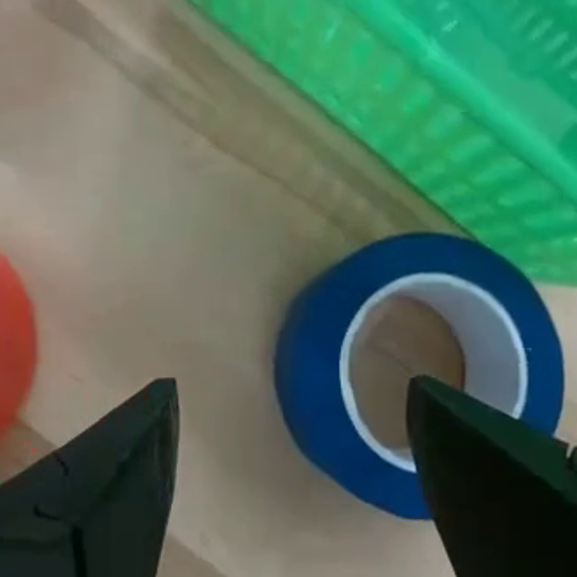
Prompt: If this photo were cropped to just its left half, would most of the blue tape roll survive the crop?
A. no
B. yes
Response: A. no

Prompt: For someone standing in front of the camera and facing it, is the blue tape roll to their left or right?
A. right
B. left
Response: B. left

